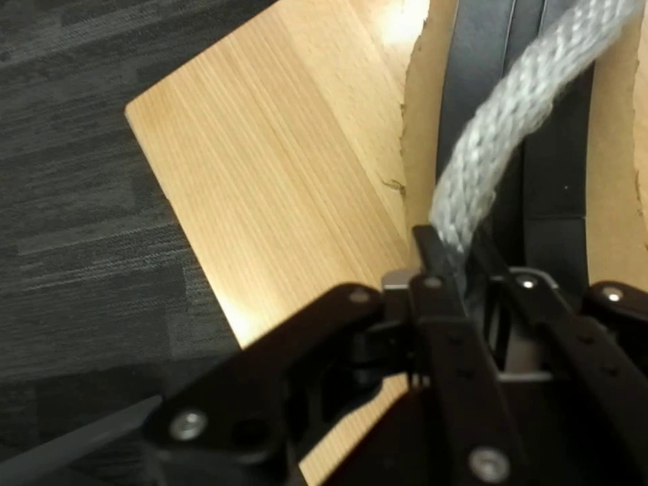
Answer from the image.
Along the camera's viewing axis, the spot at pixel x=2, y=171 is 153.7 centimeters out.
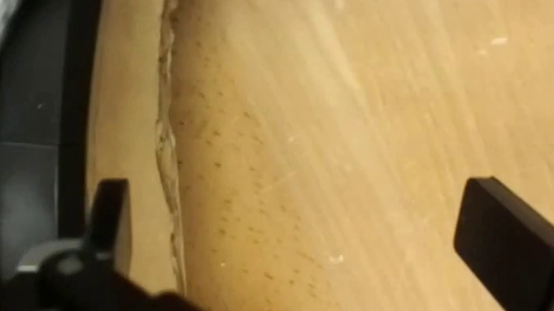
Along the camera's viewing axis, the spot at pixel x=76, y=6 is 19.1 centimeters out.
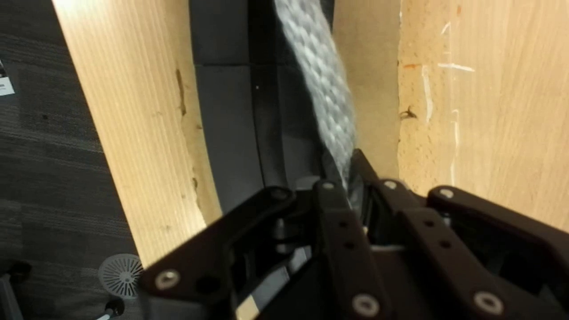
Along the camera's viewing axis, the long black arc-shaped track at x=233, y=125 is 16.0 centimeters out.
